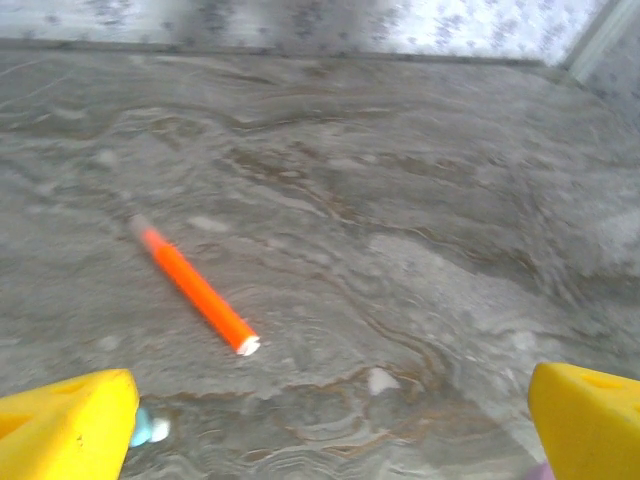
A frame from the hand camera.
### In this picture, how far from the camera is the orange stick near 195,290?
About 267 millimetres

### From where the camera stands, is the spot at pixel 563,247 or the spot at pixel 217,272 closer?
The spot at pixel 217,272

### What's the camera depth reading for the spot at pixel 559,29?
About 681 millimetres

